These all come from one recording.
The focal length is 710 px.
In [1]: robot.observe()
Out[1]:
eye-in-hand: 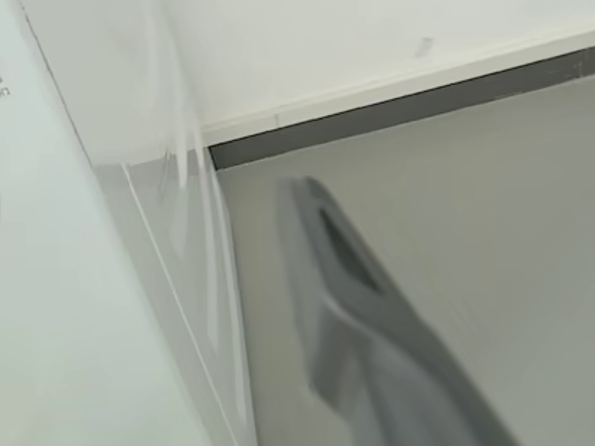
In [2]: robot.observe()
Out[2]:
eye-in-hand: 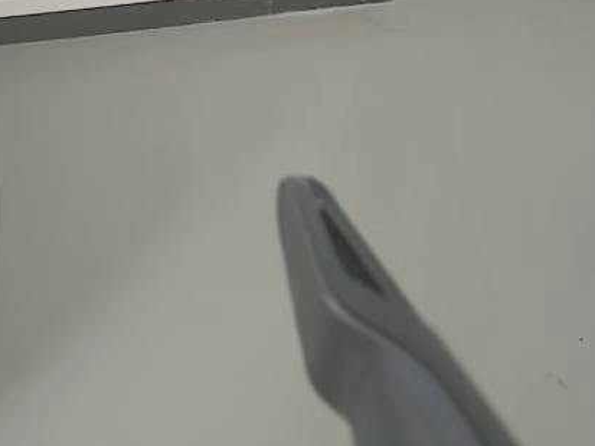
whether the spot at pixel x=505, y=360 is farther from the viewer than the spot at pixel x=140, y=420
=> yes
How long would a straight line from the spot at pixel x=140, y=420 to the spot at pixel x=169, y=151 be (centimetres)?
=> 32.2 cm
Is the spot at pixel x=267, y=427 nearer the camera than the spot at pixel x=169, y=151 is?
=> yes
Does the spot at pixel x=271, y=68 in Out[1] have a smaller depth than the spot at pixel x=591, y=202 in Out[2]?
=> no
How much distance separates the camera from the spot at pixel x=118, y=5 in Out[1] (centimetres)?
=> 50.0 cm
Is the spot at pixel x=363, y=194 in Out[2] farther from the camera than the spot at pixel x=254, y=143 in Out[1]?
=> no
